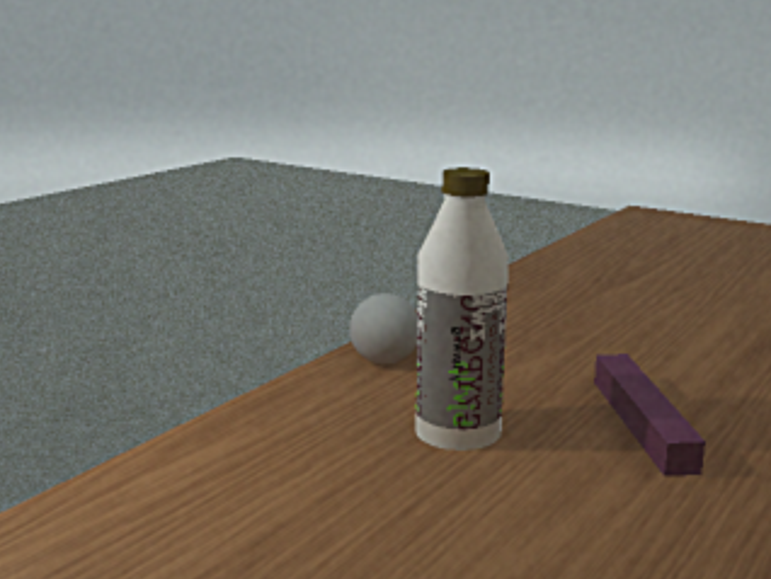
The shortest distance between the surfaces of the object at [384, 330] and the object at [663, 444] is 13.9 cm.
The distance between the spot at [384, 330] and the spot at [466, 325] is 15.0 cm.
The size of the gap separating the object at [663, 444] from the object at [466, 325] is 8.9 cm.
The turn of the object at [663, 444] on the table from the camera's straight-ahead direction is 5°.
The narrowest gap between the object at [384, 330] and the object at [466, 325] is 8.1 cm.
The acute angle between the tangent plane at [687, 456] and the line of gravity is 0°.
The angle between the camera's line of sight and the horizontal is 17°.
